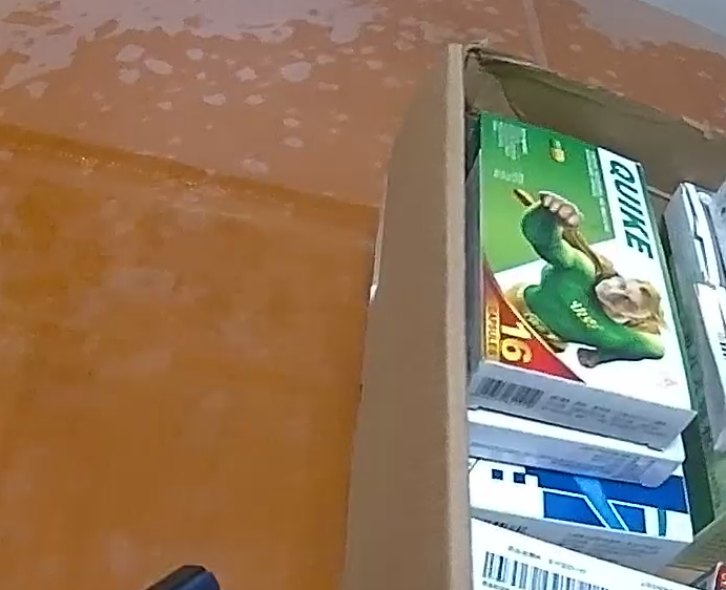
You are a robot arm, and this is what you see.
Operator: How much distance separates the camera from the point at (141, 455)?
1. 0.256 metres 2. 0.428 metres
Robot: 1
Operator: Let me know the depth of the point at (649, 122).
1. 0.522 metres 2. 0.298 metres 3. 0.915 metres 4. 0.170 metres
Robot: 2
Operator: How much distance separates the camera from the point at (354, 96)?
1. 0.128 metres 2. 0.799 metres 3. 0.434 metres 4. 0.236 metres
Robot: 3
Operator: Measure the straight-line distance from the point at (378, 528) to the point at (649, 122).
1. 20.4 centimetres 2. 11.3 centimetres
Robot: 1
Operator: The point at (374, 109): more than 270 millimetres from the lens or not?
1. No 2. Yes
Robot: 2
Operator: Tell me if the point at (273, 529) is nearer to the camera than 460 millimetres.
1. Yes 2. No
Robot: 1
